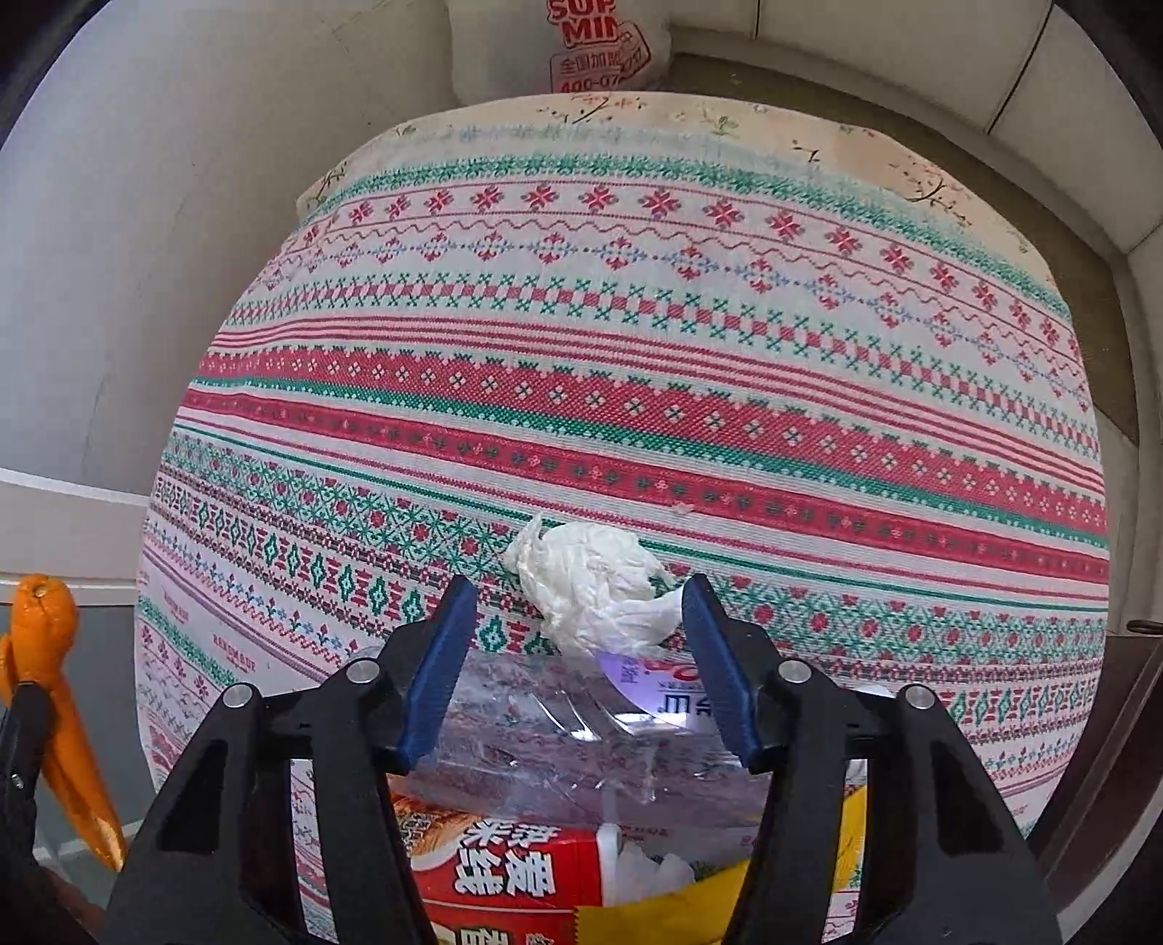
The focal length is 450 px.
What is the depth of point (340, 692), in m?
0.067
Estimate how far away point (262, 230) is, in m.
0.317
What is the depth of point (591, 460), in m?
0.160
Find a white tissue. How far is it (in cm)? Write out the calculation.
Position in the image: (587, 576)
Opposite edges: (542, 630), (638, 542)
Apparent size = √((638 - 542)² + (630 - 542)²) = 130 px
Physical size ≈ 4.0 cm
Depth = focal length · physical size / apparent size = 450 · 4.0 / 130 = 13.8 cm
